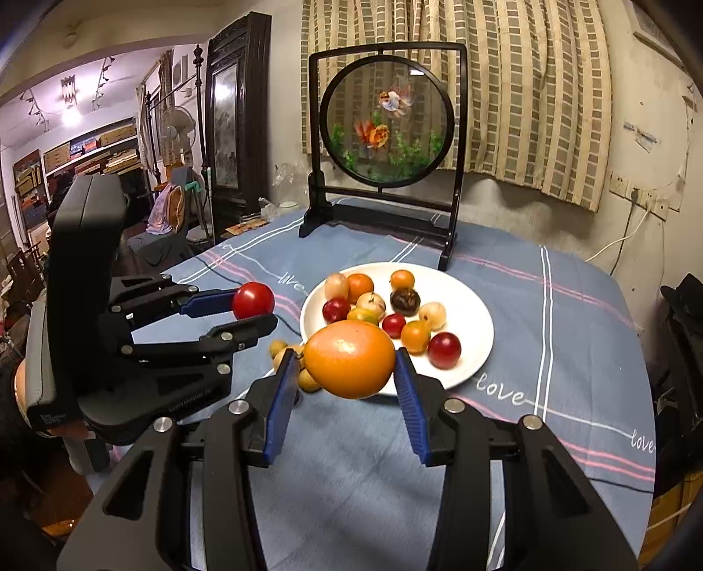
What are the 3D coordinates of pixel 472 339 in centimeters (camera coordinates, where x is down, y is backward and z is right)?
(6.8, -31.9, 16.1)

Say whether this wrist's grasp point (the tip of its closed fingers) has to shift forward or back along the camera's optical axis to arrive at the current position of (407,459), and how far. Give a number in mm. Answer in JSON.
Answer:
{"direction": "forward", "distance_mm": 83}

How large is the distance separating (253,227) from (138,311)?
4.388 ft

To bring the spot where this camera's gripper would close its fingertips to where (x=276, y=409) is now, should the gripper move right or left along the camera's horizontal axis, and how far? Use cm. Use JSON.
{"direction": "left", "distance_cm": 2.4}

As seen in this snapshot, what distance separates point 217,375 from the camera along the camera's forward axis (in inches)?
4.63

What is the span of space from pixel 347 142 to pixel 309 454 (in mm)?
578

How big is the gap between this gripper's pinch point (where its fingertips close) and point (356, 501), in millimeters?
158

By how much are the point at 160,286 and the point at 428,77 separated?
535 mm

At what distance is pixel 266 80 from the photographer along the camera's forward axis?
4.109 ft

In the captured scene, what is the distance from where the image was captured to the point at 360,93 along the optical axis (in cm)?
46.2

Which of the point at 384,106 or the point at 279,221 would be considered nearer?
the point at 384,106

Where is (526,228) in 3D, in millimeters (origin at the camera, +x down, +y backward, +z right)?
(-245, -943, 751)

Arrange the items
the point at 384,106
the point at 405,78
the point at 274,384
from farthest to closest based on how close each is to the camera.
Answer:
the point at 384,106, the point at 405,78, the point at 274,384

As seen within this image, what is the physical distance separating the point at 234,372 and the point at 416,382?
0.28 meters

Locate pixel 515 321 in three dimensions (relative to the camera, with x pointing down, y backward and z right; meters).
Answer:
(0.053, -0.352, 0.254)

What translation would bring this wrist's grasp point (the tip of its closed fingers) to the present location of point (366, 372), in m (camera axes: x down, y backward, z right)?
(-0.004, 0.030, 0.006)

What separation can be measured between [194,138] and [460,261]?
219.1cm

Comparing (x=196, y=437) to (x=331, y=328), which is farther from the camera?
(x=331, y=328)

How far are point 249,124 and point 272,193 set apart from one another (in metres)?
0.48

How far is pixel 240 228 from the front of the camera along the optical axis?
140.7cm

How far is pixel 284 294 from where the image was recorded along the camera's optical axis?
0.43 m

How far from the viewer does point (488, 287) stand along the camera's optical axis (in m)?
0.43

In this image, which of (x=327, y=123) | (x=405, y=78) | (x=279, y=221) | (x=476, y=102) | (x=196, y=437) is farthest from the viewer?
(x=476, y=102)

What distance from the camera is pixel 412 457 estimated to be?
214 mm

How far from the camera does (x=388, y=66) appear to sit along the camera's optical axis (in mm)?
400

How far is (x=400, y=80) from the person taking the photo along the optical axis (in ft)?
1.34

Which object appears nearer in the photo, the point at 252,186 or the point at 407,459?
the point at 407,459
